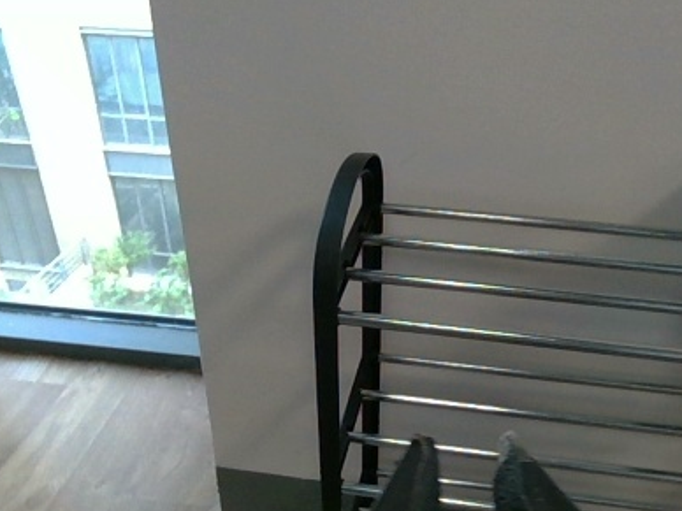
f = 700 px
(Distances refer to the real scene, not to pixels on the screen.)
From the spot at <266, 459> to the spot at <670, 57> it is 0.574 m.
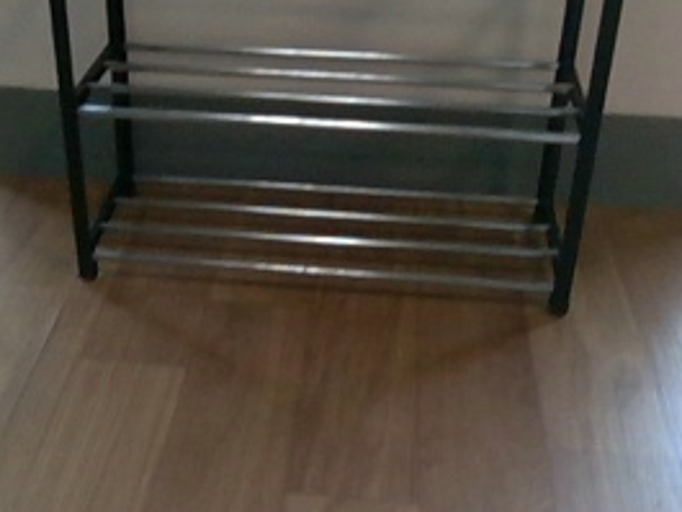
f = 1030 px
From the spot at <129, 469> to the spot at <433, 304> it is 0.344 m.
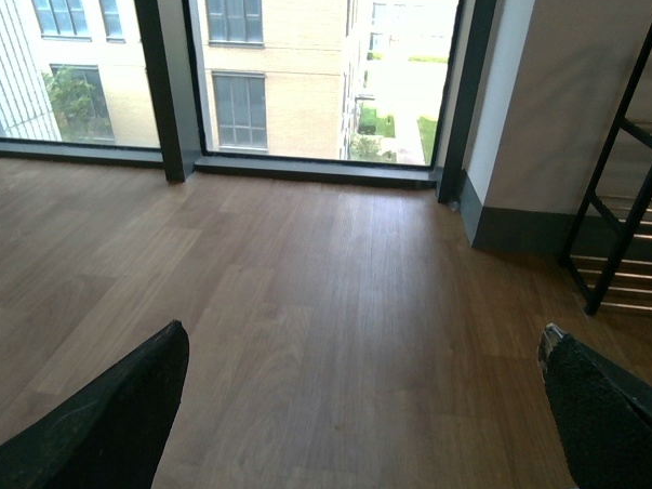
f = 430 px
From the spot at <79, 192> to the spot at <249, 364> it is 0.907 m.
